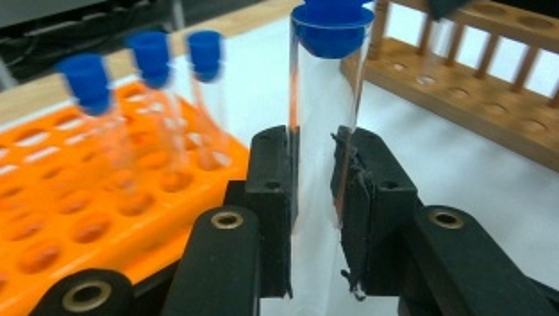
Straight-line distance, pixel (399, 15) to the upright capped tube located at (324, 136)? A straight line from pixel (399, 15) to the upright capped tube located at (324, 136) would be 46.3cm long.
For pixel (399, 15) and the upright capped tube located at (324, 136), which is farther from the camera? Of pixel (399, 15) and the upright capped tube located at (324, 136), the one with the larger depth is pixel (399, 15).
how far is it pixel (324, 229) to pixel (331, 193) The actual distance between pixel (324, 229) and pixel (331, 193) is close to 1.1cm.
Determine whether pixel (193, 65) is positioned farther from the camera than pixel (324, 229). Return a boolean. true
Can you tell how far pixel (524, 111) is from the camera? The camera sees pixel (524, 111) at a depth of 29.9cm.
What's the camera depth reading for pixel (331, 193)? The scene depth at pixel (331, 193) is 8.0cm.
